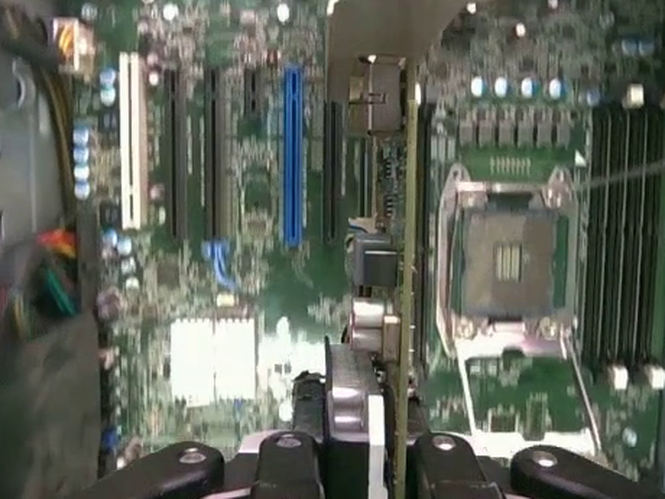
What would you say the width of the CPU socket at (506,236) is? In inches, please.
3.0in
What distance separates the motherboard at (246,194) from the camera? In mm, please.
301mm
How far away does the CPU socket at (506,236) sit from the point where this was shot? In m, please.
0.304m
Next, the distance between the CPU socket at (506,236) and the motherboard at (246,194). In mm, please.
140mm
